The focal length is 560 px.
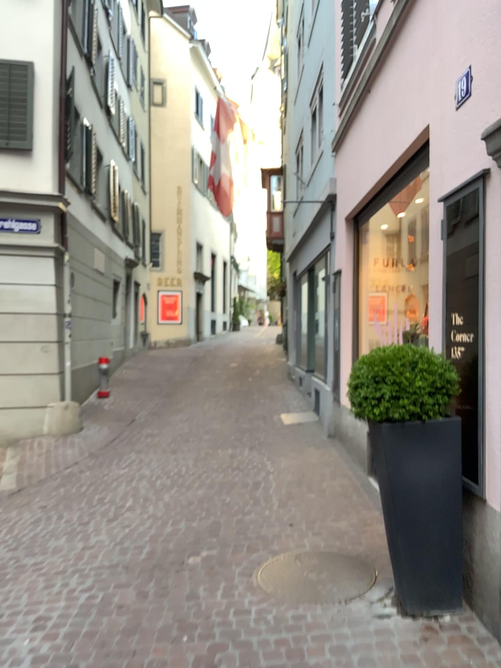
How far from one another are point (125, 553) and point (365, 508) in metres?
1.92

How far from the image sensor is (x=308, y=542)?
386cm

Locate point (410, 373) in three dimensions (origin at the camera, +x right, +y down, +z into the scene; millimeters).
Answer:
(796, 231, 2779)

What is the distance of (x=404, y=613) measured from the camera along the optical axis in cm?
282

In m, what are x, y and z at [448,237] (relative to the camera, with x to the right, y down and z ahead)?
(1.07, -0.48, 3.01)

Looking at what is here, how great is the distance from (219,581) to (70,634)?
88cm

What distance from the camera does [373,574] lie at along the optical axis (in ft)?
11.0

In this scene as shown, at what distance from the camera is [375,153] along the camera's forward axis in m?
4.75

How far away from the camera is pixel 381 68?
15.4 ft

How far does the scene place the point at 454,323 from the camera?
3004mm

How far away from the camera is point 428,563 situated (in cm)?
276

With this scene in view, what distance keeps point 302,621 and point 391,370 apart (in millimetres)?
1346

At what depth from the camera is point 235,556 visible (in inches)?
146

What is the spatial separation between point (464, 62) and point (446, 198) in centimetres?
69

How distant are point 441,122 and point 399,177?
1.09 meters

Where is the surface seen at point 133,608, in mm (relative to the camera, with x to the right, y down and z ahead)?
(-638, 1543, 3068)

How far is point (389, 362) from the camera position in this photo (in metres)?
2.86
